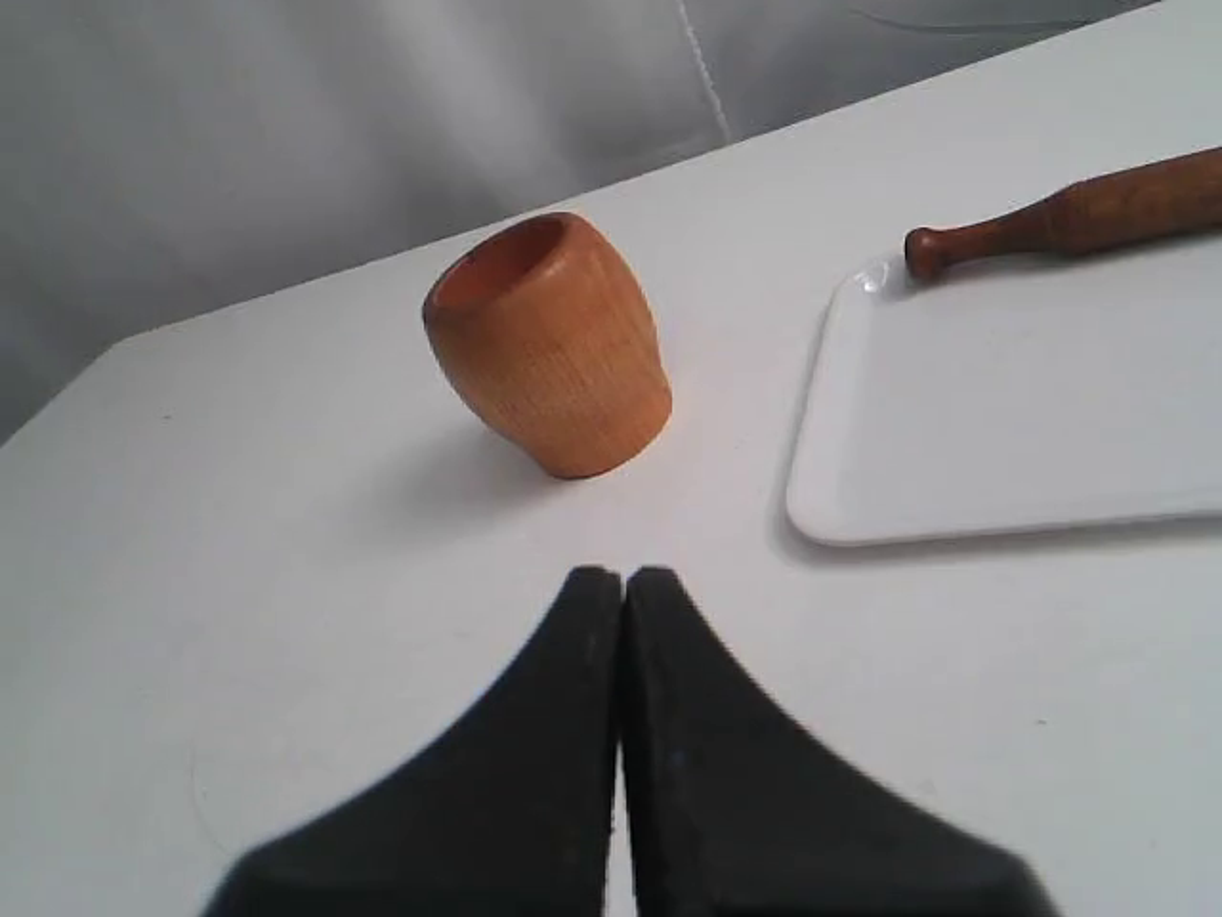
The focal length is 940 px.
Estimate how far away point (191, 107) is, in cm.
90.4
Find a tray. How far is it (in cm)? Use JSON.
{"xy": [991, 411], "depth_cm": 38.1}
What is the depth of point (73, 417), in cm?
98.3
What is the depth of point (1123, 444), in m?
0.34
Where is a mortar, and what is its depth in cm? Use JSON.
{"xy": [547, 346], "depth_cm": 40.8}
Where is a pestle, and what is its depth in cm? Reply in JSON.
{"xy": [1070, 214], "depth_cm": 42.3}
